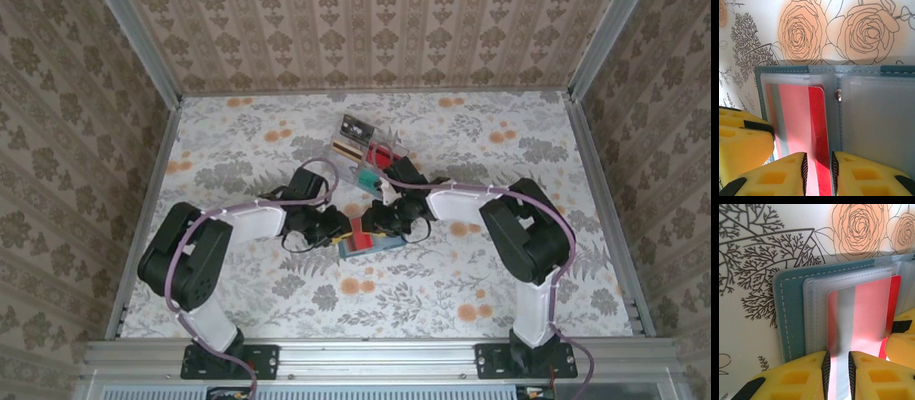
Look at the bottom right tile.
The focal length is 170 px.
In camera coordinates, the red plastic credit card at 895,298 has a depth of 109 mm.
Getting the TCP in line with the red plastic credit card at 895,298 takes 36 mm right and 23 mm up.
